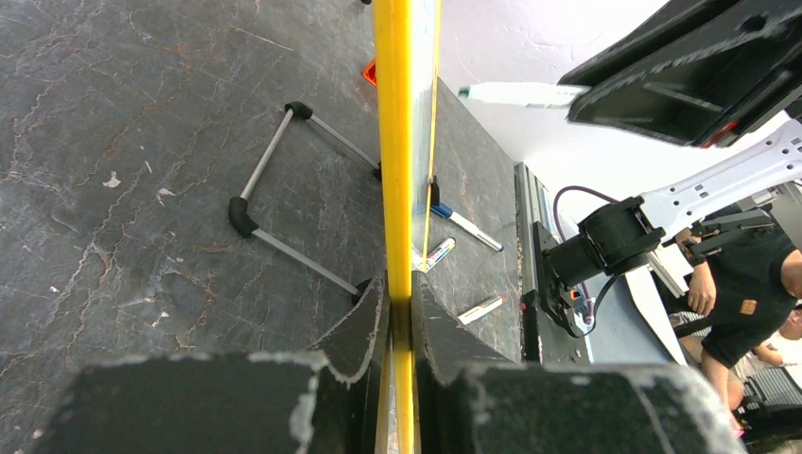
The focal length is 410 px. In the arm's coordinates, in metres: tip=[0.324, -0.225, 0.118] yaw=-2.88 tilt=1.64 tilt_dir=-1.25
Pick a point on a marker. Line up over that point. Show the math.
Marker: pixel (491, 303)
Spot straight below the gripper: (260, 381)
Offset right in the image: about 0.219 m
Offset up in the image: about 0.149 m
Image right, in the arm's axes = (cos(yaw), sin(yaw)) = (cos(-2.88), sin(-2.88)) = (-0.966, -0.259)
Image up, in the arm's axes = (-sin(yaw), cos(yaw)) = (0.259, -0.966)
Move = offset right * image right + offset up * image up = 0.219 * (-0.966, -0.259) + 0.149 * (0.259, -0.966) = (-0.173, -0.201) m
Goal = tip + move = (0.324, -0.225) + (-0.173, -0.201) = (0.151, -0.426) m
Distance to move = sqrt((-0.173)^2 + (-0.201)^2) = 0.265 m
Lined up before moving (within 0.02 m)? 0.265 >= 0.02, so no
